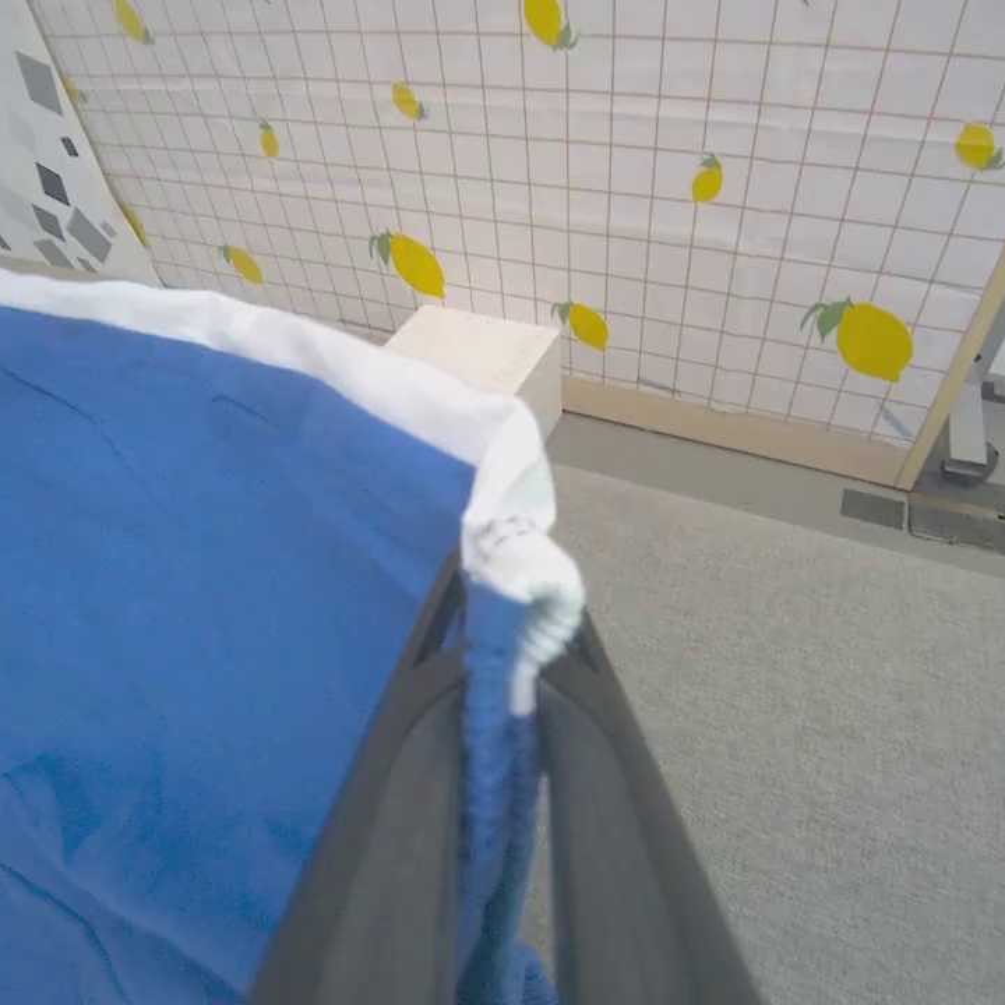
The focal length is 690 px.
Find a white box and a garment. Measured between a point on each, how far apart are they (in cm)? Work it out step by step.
White box: at (496, 353), depth: about 91.0 cm
Garment: at (110, 493), depth: about 16.9 cm
Gap in the image plane: about 22.3 cm
Depth gap = 91.0 - 16.9 = 74.1 cm
Total distance = sqrt(gap in the image plane^2 + depth gap^2) = sqrt(22.3^2 + 74.1^2) = 77.4 cm
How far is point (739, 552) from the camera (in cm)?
38.4
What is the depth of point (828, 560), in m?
0.377
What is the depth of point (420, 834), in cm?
6.2
